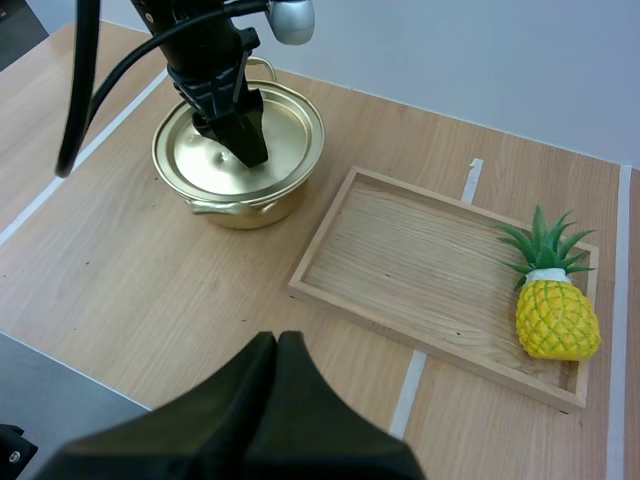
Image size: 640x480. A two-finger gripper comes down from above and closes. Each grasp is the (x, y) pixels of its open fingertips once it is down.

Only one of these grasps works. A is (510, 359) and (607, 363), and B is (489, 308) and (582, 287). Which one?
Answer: B

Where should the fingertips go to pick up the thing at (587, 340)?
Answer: [[489, 286], [589, 292]]

